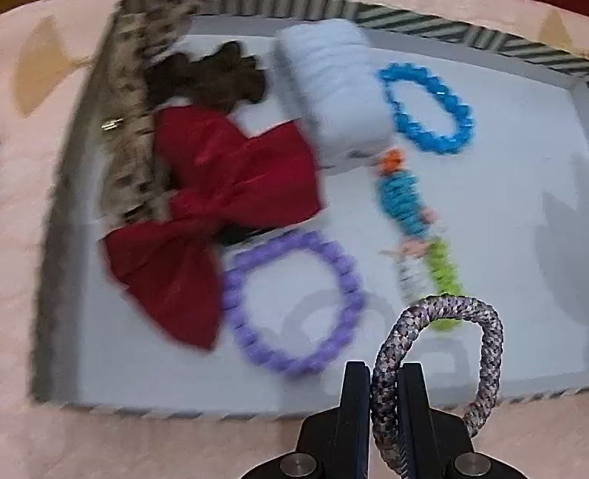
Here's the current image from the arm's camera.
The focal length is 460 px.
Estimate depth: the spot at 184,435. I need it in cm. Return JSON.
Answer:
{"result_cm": 18.8}
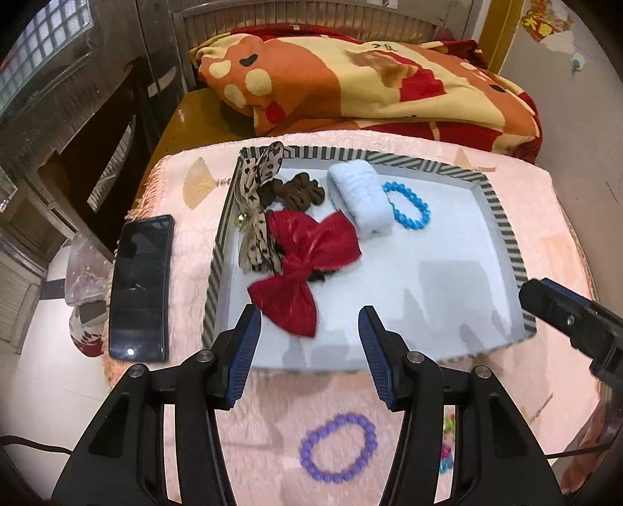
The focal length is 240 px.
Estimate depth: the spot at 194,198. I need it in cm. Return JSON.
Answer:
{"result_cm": 25.4}
